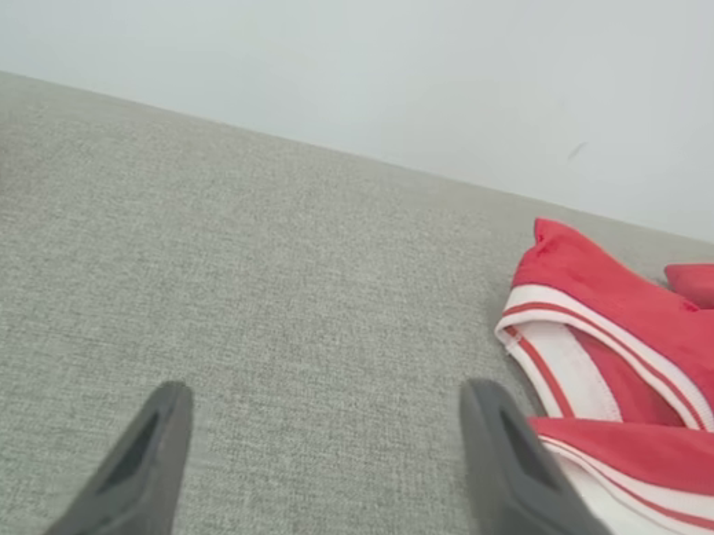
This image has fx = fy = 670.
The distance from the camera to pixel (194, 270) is 26.1cm.
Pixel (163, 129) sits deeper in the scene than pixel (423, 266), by 7.3cm.
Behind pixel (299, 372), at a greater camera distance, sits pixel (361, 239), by 9.2cm.
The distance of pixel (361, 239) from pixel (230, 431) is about 14.3cm.
